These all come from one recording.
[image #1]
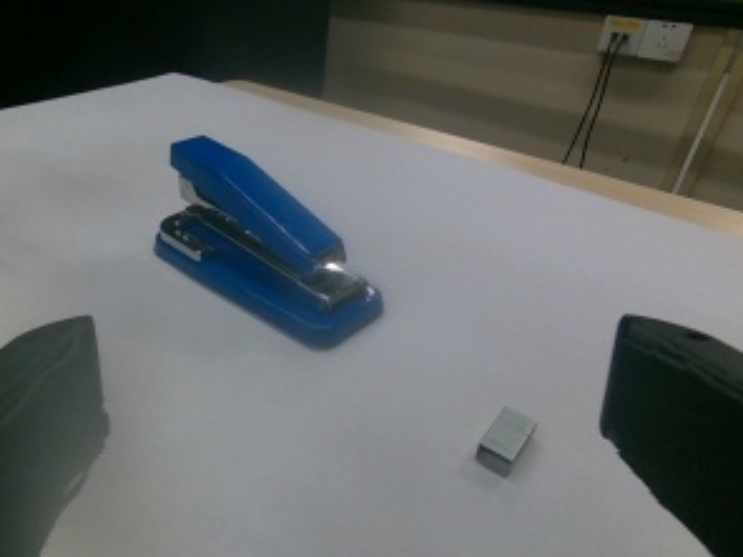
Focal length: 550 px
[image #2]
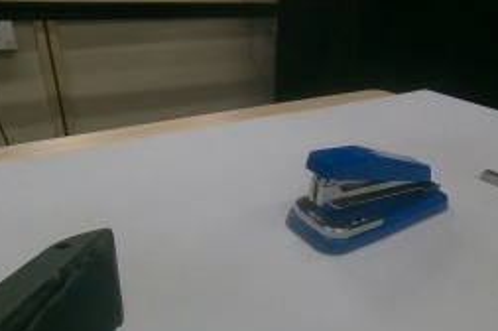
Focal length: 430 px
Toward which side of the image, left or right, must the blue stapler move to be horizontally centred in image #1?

right

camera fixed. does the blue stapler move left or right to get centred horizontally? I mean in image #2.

left

